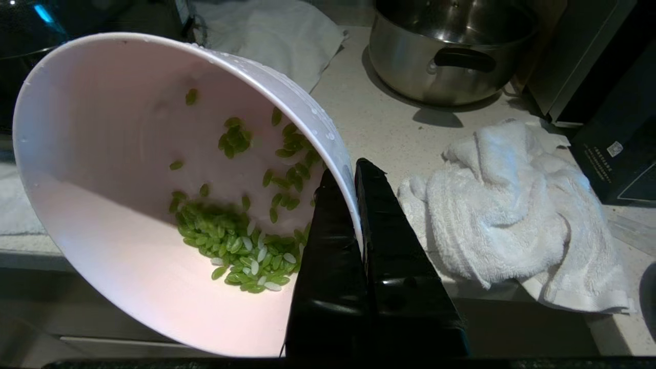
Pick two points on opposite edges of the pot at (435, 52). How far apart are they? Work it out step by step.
Actual size ≈ 20.6 cm
Edges: (369, 52), (520, 52)
Size in the image = 520 - 369 = 151 px
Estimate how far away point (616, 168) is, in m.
0.373
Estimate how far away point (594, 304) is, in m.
0.294
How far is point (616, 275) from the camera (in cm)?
30.0
